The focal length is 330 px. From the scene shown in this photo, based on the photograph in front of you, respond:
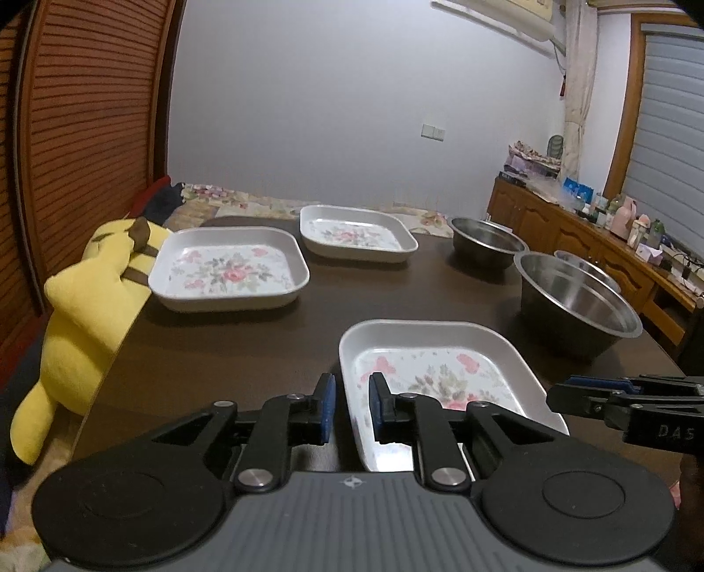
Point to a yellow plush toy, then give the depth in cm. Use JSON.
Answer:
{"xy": [88, 308], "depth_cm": 31.2}

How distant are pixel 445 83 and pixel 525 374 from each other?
226.3 centimetres

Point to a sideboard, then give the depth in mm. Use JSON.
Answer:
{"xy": [594, 242], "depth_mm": 1297}

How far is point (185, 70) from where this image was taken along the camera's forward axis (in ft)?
4.907

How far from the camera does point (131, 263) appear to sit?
1.471 feet

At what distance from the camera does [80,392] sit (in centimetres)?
29.7

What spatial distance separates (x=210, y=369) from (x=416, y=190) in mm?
2248

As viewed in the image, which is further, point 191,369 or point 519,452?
point 191,369

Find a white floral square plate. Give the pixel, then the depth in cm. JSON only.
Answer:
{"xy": [440, 374], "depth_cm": 23.2}

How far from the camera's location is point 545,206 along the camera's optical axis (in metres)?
1.667

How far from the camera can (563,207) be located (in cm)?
160.9

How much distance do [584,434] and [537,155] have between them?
7.386 ft

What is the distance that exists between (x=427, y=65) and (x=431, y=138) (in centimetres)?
54.2

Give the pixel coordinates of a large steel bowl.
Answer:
[577,304]

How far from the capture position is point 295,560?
0.039 meters

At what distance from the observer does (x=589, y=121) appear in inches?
61.71

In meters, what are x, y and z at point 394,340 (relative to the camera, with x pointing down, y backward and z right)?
(0.026, -0.246, 0.029)

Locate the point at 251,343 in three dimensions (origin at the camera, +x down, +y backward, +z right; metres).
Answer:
(0.028, -0.233, -0.077)

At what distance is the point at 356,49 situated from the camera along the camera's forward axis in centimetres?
160.6

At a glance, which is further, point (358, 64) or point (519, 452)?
point (358, 64)

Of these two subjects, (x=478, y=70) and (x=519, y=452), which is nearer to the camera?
(x=519, y=452)
